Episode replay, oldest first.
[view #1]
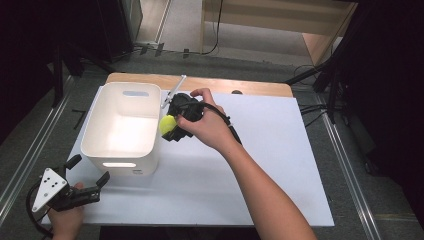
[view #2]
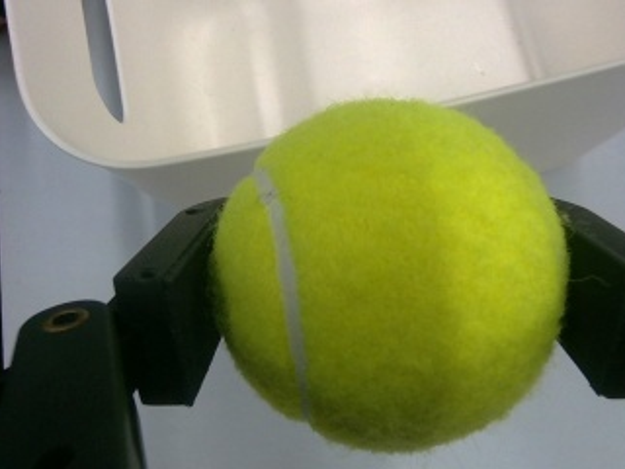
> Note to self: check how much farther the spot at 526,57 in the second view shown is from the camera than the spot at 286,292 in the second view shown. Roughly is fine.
20 centimetres.
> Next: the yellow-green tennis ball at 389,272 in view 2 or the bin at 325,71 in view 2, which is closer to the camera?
The yellow-green tennis ball.
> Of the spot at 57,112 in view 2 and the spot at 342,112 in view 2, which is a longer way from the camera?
The spot at 57,112 in view 2.
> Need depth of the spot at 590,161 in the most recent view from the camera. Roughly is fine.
26 centimetres.
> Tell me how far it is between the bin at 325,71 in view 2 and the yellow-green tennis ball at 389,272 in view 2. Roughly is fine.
24 centimetres.
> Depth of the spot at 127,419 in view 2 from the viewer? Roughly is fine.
5 centimetres.
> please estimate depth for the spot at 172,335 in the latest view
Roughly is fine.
7 centimetres.
